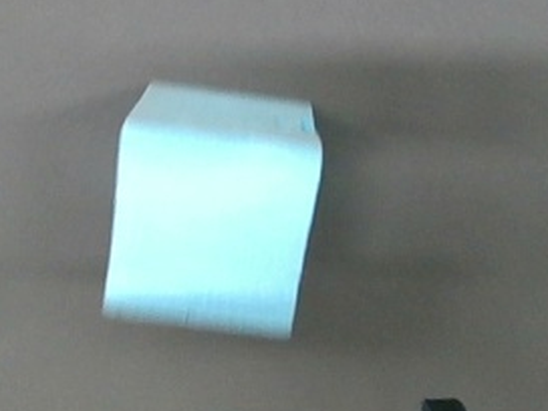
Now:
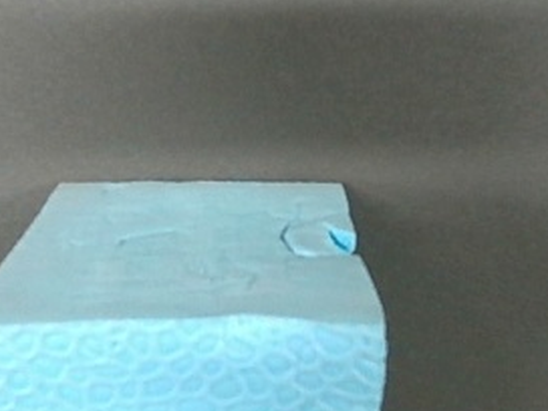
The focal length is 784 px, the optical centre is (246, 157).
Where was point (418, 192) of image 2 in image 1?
[366, 100]
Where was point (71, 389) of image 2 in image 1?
[182, 159]
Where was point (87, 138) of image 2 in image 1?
[175, 57]
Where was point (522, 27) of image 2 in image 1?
[429, 5]
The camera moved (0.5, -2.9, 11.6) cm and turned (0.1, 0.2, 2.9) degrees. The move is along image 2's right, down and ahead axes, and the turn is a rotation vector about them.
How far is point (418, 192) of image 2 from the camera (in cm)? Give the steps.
In image 1: (366, 100)
Lens distortion: small
Corrected for the turn = (366, 100) rotated by (-0.1, -0.2, -2.9) degrees = (360, 95)
Shift in y = 95 - 192 = -97 px
Pixels from centre = 95 - 157 = -62 px
Depth = (focal length * move down - pixels from centre * move ahead) / shift = (784 * (-2.9) - (-62) * 11.6) / (-97) = (-2273.6 - (-719.2)) / (-97) = -1554.4 / (-97) = 16.0 cm
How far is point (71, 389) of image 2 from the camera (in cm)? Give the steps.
In image 1: (182, 159)
Lens distortion: small
Corrected for the turn = (182, 159) rotated by (-0.1, -0.2, -2.9) degrees = (179, 164)
Shift in y = 164 - 389 = -225 px
Pixels from centre = 164 - 157 = 7 px
Depth = (focal length * move down - pixels from centre * move ahead) / shift = (784 * (-2.9) - 7 * 11.6) / (-225) = (-2273.6 - 81.2) / (-225) = -2354.8 / (-225) = 10.5 cm
